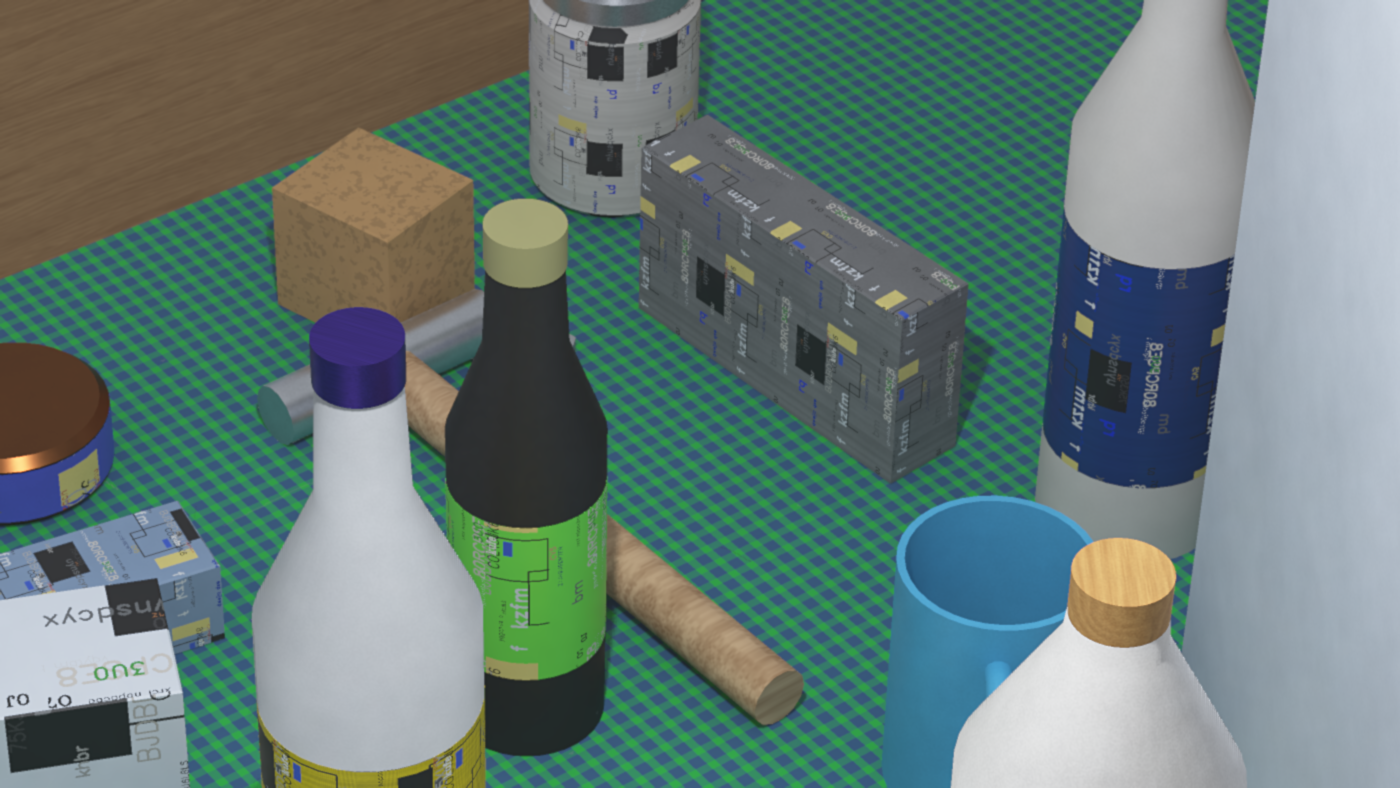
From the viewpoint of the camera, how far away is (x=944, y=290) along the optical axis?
1.621 m

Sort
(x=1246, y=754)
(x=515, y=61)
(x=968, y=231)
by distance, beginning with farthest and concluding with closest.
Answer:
(x=515, y=61)
(x=968, y=231)
(x=1246, y=754)

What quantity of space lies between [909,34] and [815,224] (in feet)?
0.970

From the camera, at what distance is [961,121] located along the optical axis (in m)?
1.870

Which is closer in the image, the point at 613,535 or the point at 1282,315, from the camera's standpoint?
the point at 1282,315

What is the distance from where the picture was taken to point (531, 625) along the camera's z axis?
1.486 meters

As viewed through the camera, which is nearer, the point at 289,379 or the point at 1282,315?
the point at 1282,315

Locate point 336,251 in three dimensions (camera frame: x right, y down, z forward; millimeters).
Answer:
(-155, -61, 1702)

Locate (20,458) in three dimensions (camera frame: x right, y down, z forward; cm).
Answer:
(-27.4, 2.6, 160.6)

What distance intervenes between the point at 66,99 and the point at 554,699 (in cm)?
207.1

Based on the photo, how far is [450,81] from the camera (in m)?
3.523

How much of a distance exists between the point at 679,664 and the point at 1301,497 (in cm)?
33.5

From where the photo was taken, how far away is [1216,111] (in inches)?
59.20

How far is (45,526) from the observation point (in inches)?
64.04

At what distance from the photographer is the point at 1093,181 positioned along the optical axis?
1525 millimetres

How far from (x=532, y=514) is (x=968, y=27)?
1.845ft

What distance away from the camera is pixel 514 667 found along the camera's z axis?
1.499 metres
